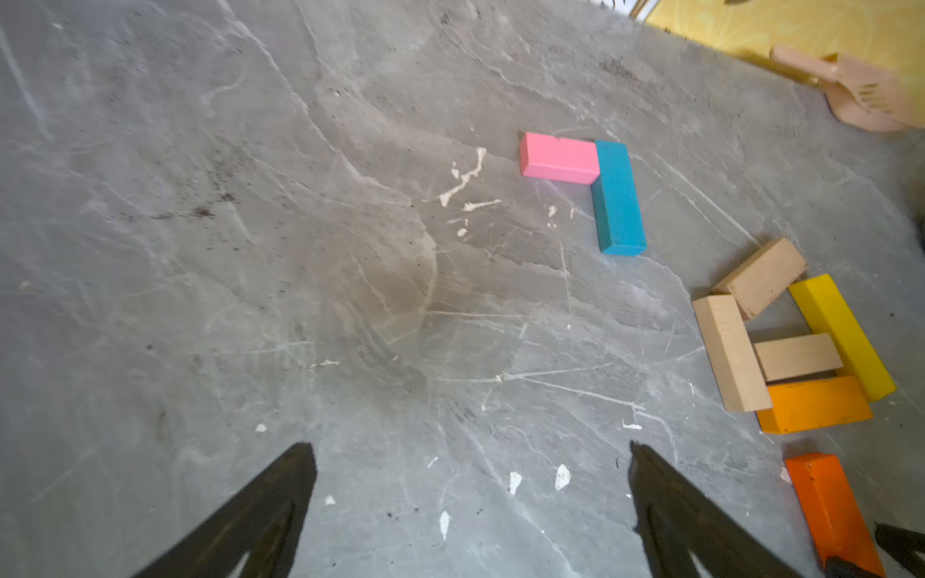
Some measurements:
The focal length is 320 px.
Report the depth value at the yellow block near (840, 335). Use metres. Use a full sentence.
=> In camera coordinates, the yellow block near (840, 335) has a depth of 0.250 metres.
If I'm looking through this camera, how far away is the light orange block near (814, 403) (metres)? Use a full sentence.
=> In camera coordinates, the light orange block near (814, 403) has a depth of 0.226 metres.
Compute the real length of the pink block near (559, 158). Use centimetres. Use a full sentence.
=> At its longest, the pink block near (559, 158) measures roughly 6.4 centimetres.
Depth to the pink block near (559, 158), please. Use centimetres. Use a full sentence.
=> The estimated depth of the pink block near (559, 158) from the camera is 24.8 centimetres.
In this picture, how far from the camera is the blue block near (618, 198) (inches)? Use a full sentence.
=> Measured from the camera, the blue block near (618, 198) is 9.8 inches away.
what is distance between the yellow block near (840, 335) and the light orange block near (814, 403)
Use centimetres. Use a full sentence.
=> Measured in 3D, the distance from the yellow block near (840, 335) to the light orange block near (814, 403) is 6.6 centimetres.
